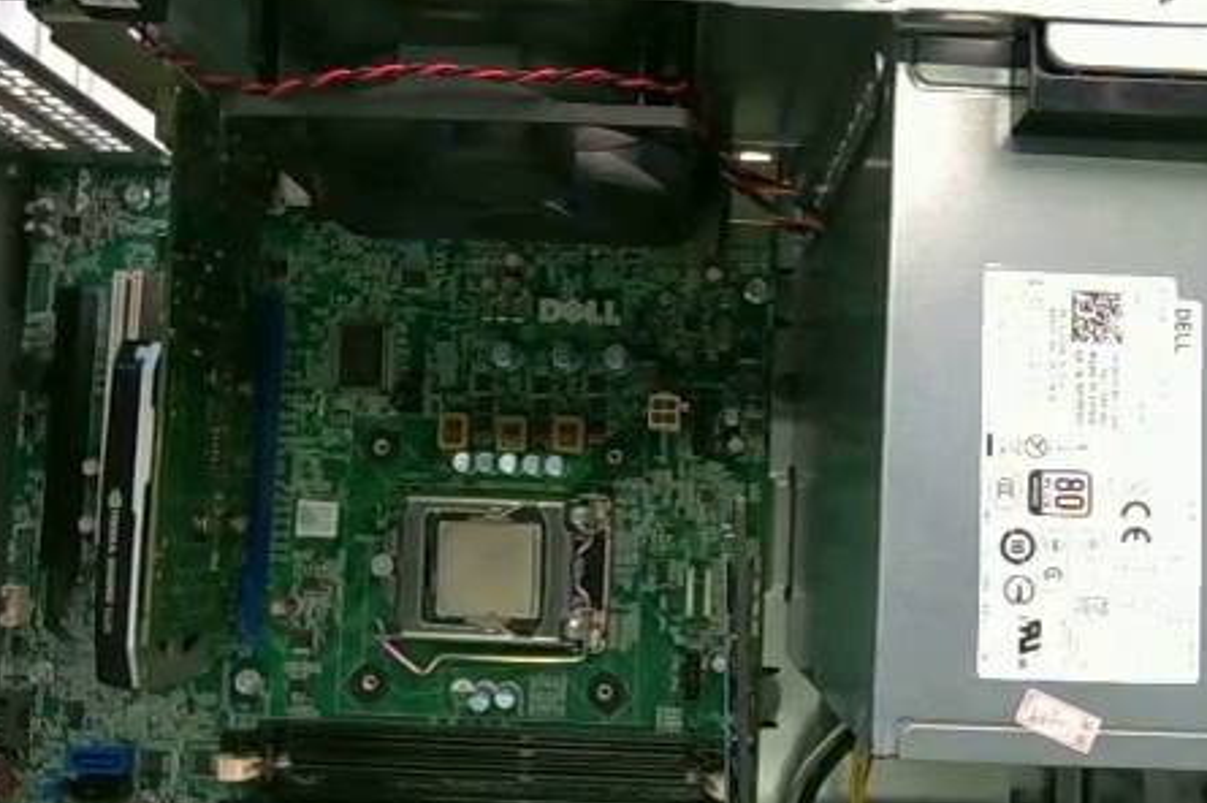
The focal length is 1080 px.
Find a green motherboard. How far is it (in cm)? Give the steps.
Location: (424, 443)
Endpoints: (13, 510), (760, 587)
Apparent size = √((760 − 13)² + (587 − 510)²) = 751 px
Actual size ≈ 24.1 cm
Depth = focal length × actual size / apparent size = 1080 × 24.1 / 751 = 34.7 cm
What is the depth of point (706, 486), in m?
0.346
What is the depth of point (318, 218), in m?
0.345
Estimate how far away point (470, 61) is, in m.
0.205
